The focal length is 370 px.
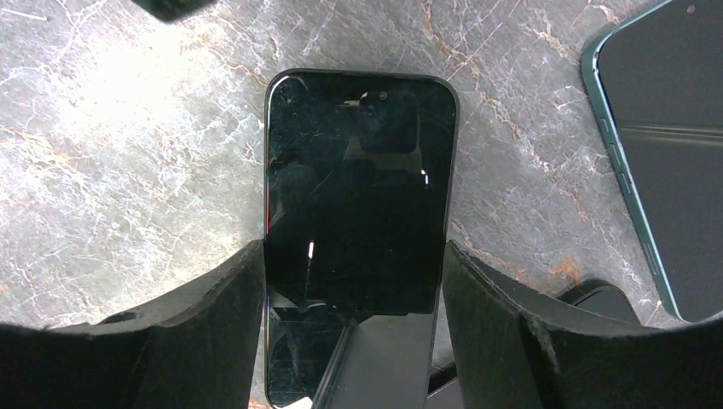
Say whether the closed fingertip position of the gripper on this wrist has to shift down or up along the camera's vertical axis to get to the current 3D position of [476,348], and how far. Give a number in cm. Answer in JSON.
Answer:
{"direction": "down", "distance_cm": 2.4}

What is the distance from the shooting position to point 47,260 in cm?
14.6

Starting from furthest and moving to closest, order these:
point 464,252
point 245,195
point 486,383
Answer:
point 245,195 > point 464,252 > point 486,383

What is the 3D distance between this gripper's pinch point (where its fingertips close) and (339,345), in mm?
43

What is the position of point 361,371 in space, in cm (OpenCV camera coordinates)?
(0.1, 7.2, 15.9)

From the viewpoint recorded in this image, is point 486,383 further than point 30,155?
No

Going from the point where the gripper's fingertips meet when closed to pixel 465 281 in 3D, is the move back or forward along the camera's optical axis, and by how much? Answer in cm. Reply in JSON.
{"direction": "back", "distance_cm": 3.4}

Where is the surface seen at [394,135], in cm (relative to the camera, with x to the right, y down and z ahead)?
(1.3, -2.6, 13.5)

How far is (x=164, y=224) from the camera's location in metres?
0.148

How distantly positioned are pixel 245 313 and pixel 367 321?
5.7cm

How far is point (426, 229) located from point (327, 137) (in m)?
0.052

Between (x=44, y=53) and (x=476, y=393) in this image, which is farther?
(x=44, y=53)

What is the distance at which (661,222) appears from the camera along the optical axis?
0.163 meters

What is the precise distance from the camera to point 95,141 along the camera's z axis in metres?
0.139

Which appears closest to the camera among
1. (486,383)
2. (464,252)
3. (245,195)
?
(486,383)

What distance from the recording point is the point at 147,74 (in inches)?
5.35

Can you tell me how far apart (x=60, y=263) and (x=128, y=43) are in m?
0.091

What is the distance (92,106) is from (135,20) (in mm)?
35

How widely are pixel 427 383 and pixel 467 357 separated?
0.060 m

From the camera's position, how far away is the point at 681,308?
174 mm

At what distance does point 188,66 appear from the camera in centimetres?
13.7

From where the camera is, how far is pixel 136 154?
0.141 m

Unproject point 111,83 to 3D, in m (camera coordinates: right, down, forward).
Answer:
(-0.092, -0.045, 0.135)

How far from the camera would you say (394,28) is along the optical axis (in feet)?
0.464

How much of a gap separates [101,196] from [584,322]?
16.3 cm

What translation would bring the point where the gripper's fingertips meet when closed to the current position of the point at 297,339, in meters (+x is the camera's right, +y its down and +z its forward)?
(-0.024, 0.039, 0.004)
